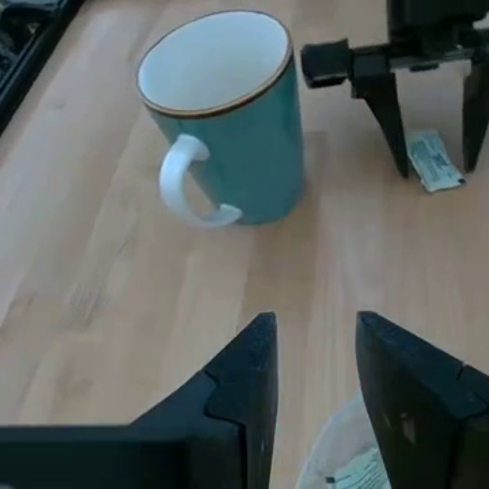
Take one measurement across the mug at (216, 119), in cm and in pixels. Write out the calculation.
Actual span ~ 8.3 cm
Edges: (158, 126), (297, 111)
Apparent span = sqrt((297 - 158)**2 + (126 - 111)**2) = 140 px
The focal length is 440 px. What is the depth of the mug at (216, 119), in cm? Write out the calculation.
Depth = focal length * actual span / apparent span = 440 * 8.3 / 140 = 26.1 cm
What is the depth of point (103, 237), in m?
0.359
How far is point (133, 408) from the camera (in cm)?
27.6
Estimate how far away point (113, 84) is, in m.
0.474
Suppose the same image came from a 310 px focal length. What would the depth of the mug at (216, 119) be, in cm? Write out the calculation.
Depth = focal length * actual span / apparent span = 310 * 8.3 / 140 = 18.4 cm
